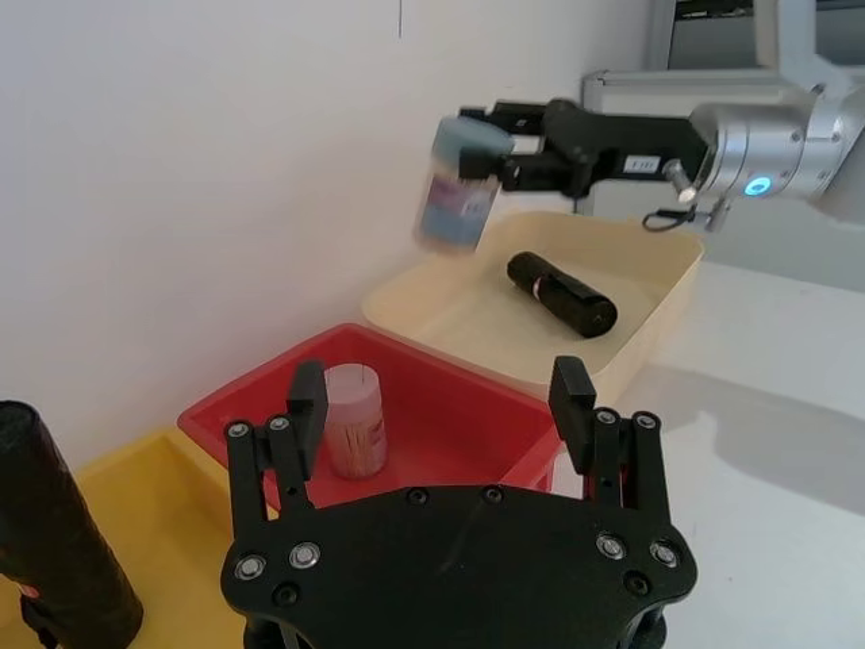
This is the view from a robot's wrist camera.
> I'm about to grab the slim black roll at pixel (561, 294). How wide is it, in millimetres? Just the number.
49
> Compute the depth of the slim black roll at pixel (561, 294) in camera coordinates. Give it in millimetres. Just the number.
612
